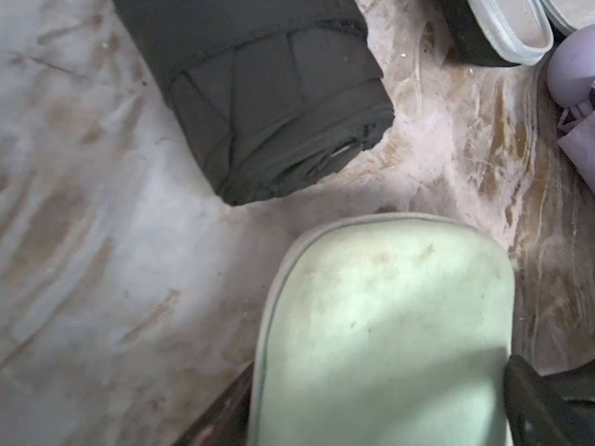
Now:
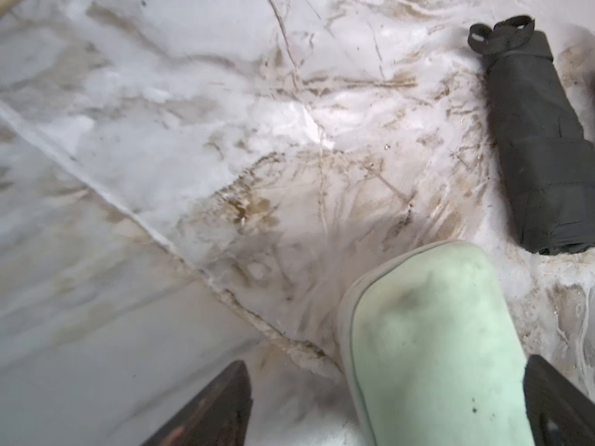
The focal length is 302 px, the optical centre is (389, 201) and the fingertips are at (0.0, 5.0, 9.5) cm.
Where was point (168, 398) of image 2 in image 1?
out of view
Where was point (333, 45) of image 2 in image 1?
out of view
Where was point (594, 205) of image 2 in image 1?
[317, 70]
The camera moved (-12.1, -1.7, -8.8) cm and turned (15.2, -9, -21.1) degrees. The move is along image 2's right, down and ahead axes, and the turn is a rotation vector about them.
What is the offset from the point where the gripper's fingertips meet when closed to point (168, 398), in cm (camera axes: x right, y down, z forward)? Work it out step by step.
Match in image 1: out of view, so can't triangulate
Depth by eye ≈ 12.2 cm
Right of the camera ≈ -9.0 cm
Down from the camera ≈ 7.4 cm
From the fingertips = (right, down, depth) - fingertips = (-9.0, 7.4, 12.2) - (0.0, 5.0, 9.5) = (-9.0, 2.4, 2.7) cm
If I closed now, would that point be between the fingertips? no
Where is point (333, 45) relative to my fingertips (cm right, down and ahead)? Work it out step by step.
Match in image 1: out of view, so can't triangulate
Depth by eye ≈ 19.5 cm
Right of the camera ≈ -3.6 cm
Down from the camera ≈ -9.4 cm
From the fingertips = (right, down, depth) - fingertips = (-3.6, -9.4, 19.5) - (0.0, 5.0, 9.5) = (-3.6, -14.4, 10.0) cm
If I closed now, would that point be between the fingertips? no
